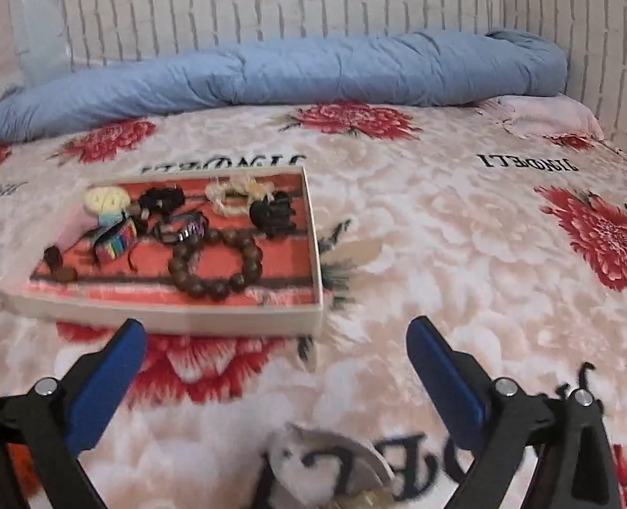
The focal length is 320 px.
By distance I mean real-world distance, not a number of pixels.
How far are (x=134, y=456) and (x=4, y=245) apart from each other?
15.07 inches

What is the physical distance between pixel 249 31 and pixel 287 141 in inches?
30.01

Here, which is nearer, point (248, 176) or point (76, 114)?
point (248, 176)

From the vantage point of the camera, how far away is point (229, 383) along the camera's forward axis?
0.215 m

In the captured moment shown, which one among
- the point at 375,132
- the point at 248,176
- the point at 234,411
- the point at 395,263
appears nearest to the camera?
the point at 234,411

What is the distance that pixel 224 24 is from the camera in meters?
0.921

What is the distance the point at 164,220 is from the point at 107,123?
60.1 cm

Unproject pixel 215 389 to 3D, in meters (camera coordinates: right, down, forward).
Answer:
(-0.067, 0.099, 0.211)

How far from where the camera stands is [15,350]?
19.8cm

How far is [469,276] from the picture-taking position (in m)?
0.289

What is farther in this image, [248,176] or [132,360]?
[248,176]

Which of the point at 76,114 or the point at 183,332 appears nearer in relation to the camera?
the point at 183,332

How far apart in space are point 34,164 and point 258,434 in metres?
0.783

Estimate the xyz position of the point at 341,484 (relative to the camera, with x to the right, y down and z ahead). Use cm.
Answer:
(2.2, 14.1, 16.1)

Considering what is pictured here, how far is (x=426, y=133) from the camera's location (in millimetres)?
590

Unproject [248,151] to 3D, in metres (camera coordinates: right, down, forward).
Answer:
(-0.107, -0.172, 0.511)

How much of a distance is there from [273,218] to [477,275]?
214 millimetres

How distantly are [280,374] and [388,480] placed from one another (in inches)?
4.38

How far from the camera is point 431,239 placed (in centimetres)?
33.3

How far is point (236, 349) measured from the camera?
240 millimetres

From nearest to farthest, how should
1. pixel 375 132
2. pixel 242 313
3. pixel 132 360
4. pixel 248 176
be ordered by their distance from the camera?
pixel 132 360 < pixel 242 313 < pixel 248 176 < pixel 375 132

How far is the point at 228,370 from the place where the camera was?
8.83 inches

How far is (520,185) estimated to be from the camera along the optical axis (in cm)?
43.4
